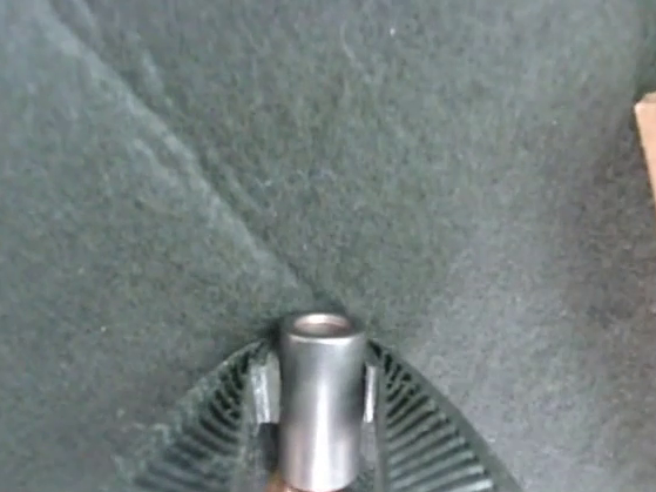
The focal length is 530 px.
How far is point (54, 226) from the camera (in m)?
0.126
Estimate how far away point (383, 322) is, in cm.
15.0
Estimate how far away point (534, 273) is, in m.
0.153
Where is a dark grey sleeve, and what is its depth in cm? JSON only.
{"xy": [322, 400], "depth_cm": 11.9}
